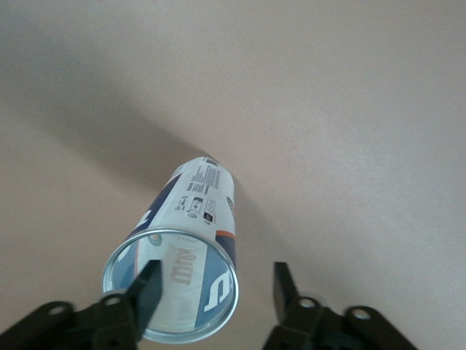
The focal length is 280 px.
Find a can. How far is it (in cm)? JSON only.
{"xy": [185, 231], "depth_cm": 16.0}
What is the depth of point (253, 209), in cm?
37.0
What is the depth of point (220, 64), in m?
0.322
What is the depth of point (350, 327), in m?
0.102
